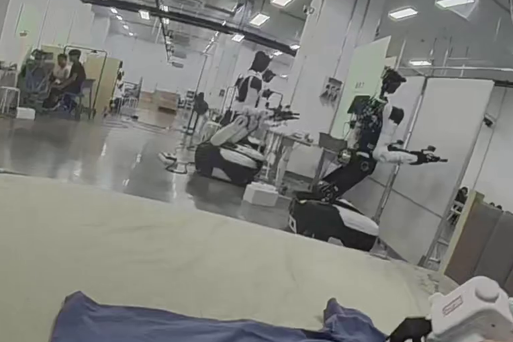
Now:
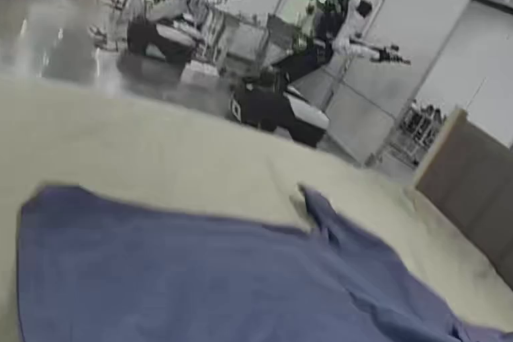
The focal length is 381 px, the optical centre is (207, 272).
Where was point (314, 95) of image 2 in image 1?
[367, 205]
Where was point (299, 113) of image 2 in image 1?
[348, 221]
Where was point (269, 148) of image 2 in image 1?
[295, 245]
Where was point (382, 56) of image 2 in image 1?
[420, 158]
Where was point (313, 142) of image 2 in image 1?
[366, 249]
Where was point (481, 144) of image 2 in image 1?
[494, 220]
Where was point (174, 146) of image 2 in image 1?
[209, 241]
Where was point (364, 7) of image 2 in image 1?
[397, 114]
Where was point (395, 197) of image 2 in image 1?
[414, 282]
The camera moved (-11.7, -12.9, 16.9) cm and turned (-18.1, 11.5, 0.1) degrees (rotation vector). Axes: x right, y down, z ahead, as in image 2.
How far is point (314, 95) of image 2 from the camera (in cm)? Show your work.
Same point in image 1: (367, 205)
Lens distortion: too large to triangulate
Depth ≈ 357.5 cm
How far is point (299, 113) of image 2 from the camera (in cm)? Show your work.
Same point in image 1: (348, 221)
Lens distortion: too large to triangulate
Depth ≈ 246.0 cm
